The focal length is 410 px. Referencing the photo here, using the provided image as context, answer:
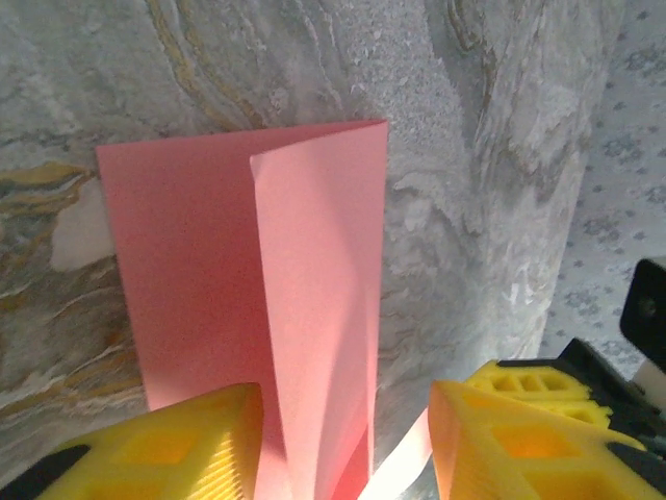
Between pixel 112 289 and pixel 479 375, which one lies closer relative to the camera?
pixel 112 289

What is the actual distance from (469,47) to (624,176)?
520 mm

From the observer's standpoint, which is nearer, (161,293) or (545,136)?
(161,293)

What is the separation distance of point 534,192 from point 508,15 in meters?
0.169

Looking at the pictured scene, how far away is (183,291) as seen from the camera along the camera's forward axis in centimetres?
8.6

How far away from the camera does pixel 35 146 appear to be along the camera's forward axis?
69 mm

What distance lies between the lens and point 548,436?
68 mm

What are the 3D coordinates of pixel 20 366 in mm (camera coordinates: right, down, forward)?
(-59, 21, 75)

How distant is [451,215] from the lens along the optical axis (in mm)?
216

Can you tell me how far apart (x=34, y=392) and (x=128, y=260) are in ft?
0.099

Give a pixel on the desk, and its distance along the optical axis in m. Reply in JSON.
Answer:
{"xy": [501, 156], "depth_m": 0.258}

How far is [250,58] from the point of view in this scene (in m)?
0.098

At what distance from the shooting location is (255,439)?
85 mm

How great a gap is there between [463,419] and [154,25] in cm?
9.4

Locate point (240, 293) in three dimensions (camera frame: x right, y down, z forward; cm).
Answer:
(-2.0, 0.9, 8.5)

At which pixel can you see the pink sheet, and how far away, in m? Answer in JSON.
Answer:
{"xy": [198, 270], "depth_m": 0.084}

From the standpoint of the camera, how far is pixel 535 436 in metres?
0.070

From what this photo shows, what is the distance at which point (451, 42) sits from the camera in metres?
0.173

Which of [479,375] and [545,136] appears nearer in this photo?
[479,375]
